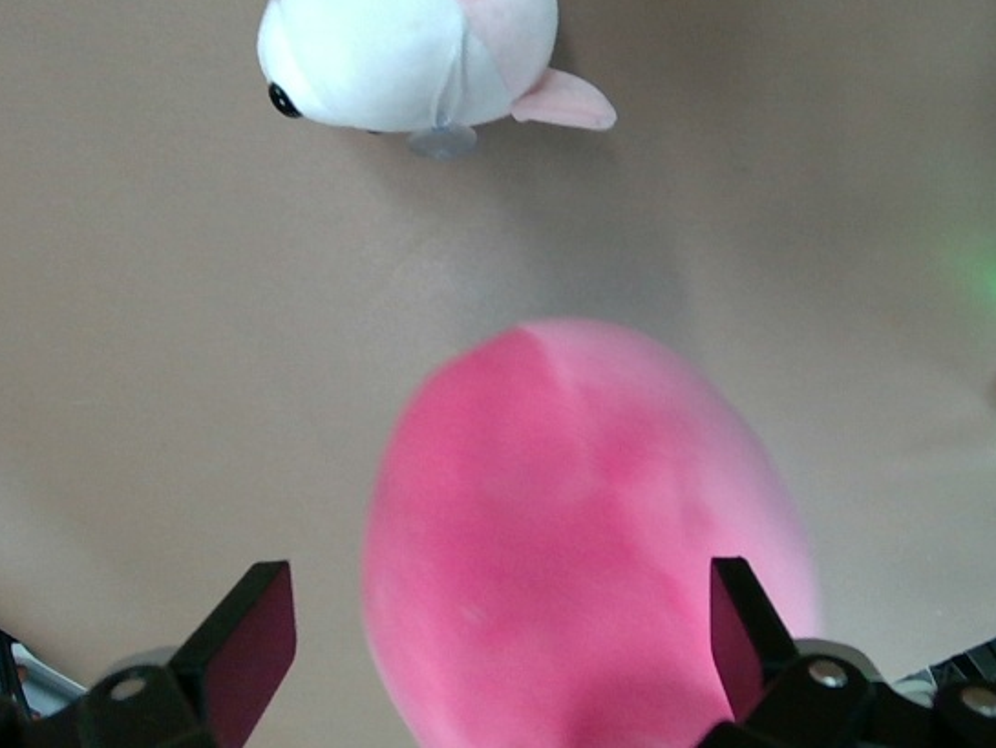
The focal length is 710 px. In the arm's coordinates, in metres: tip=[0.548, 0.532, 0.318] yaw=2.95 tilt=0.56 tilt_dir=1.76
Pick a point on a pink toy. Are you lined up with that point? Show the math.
Pink toy: pixel (567, 478)
Where the gripper would land: (401, 105)
Offset right in the image ≈ 0.030 m
Offset up in the image ≈ -0.033 m
Image right, in the arm's axes = (cos(yaw), sin(yaw)) = (cos(2.95), sin(2.95)) = (-0.982, 0.190)
Image up, in the arm's axes = (-sin(yaw), cos(yaw)) = (-0.190, -0.982)
Move = offset right * image right + offset up * image up = 0.030 * (-0.982, 0.190) + (-0.033) * (-0.190, -0.982) = (-0.023, 0.038) m
New position = tip + move = (0.548, 0.532) + (-0.023, 0.038) = (0.525, 0.570) m
Length of the move = sqrt((-0.023)^2 + 0.038^2) = 0.044 m
Lined up (within 0.02 m)? 0.044 >= 0.02, so no
